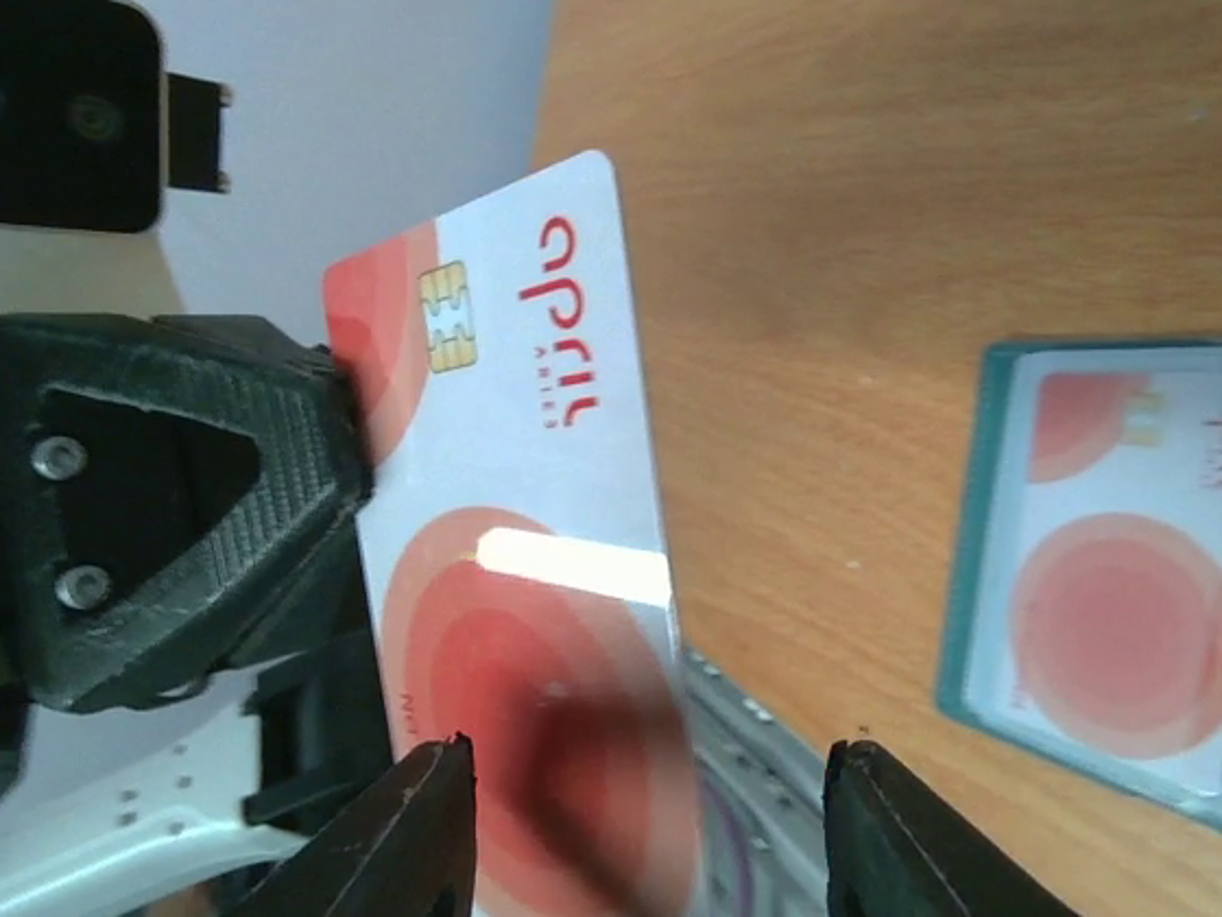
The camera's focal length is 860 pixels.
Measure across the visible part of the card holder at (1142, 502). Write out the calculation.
Real span ≈ 9.9 cm
Endpoints: (1142, 341), (1142, 795)
Span in pixels = 795 - 341 = 454 px
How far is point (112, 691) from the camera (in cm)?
13.5
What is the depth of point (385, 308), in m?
0.103
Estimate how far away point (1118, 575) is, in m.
0.189
